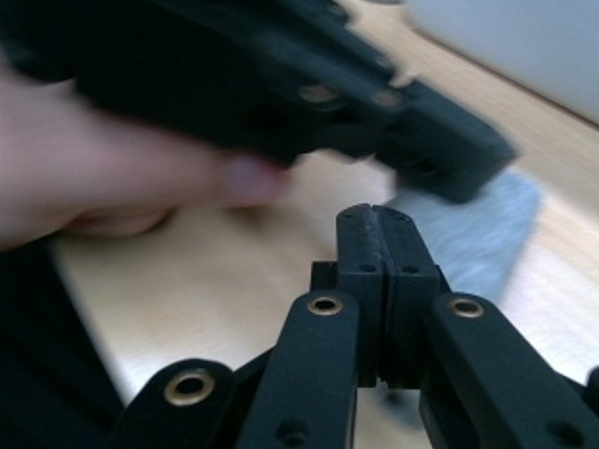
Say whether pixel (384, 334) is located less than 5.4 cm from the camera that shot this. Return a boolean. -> False
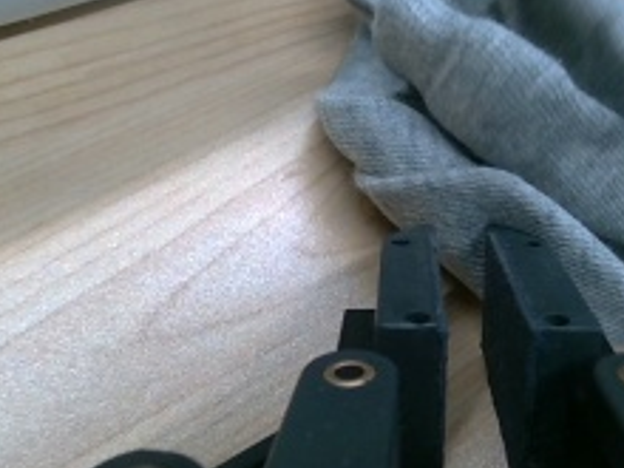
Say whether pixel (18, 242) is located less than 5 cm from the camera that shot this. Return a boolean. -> False
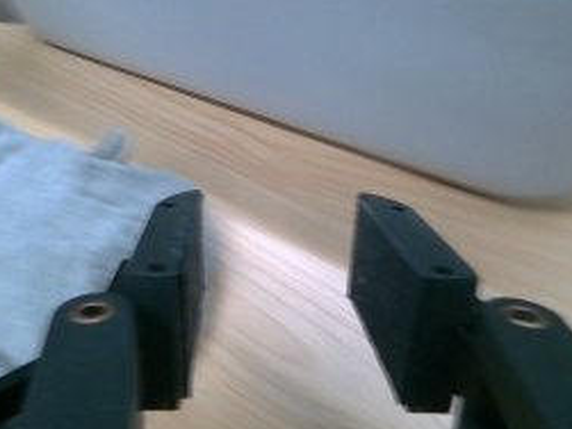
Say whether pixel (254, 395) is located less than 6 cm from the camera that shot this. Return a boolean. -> False
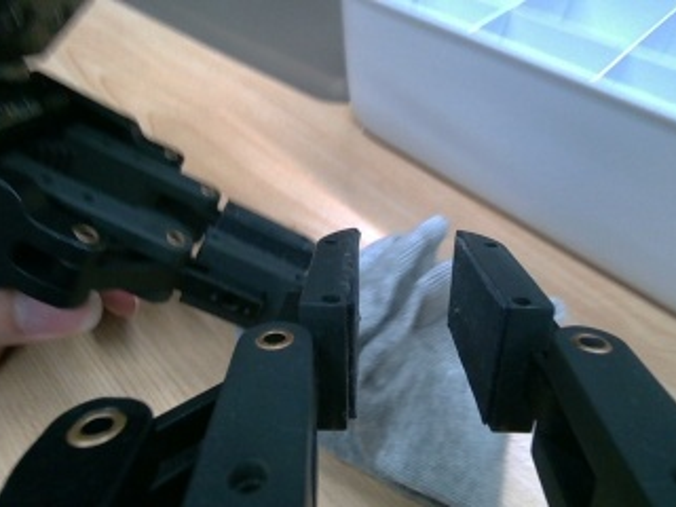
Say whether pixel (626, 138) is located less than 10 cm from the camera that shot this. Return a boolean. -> False
